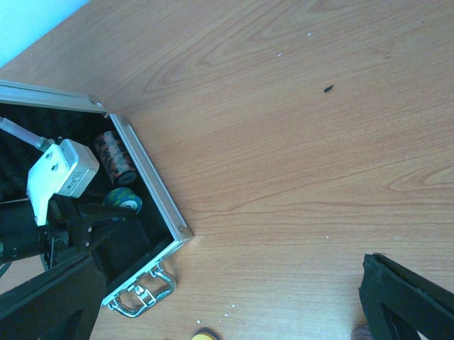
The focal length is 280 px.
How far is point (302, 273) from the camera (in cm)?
28.2
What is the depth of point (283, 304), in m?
0.29
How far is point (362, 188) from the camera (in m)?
0.26
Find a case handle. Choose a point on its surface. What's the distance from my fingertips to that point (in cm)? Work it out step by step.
Where the fingertips would meet: at (230, 267), depth ≈ 9.5 cm
Case handle: at (149, 299), depth ≈ 36.4 cm
Ahead = object depth - fingertip depth = 36.4 - 9.5 = 26.9 cm
Right of the fingertips ≈ -10.4 cm
Down from the fingertips ≈ 13.7 cm
Straight-line distance = √(ahead² + right² + down²) = √(26.9² + (-10.4)² + 13.7²) = 31.9 cm
